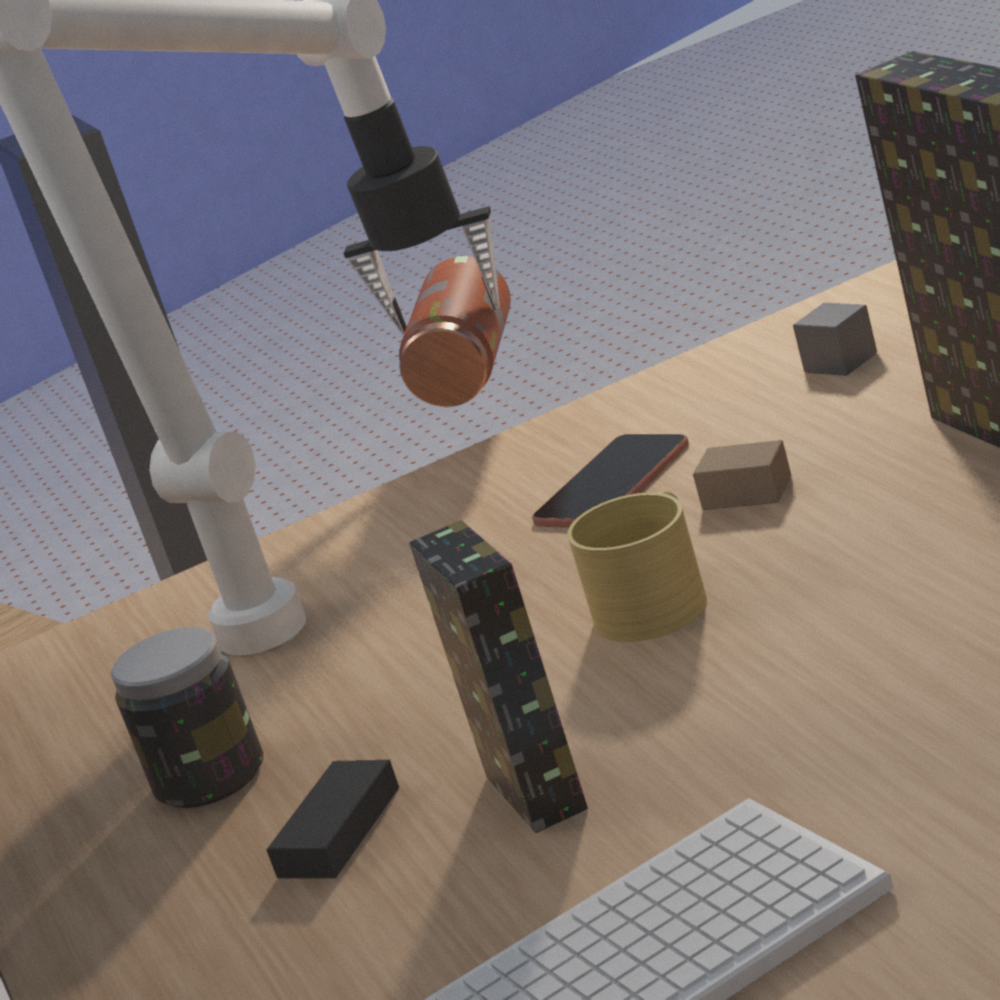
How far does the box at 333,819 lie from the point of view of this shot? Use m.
1.48 m.

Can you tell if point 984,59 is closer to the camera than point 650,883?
No.

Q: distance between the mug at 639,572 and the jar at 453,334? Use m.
0.42 m.

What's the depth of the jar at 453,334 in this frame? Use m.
1.96 m.

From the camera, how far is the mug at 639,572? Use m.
1.61 m.

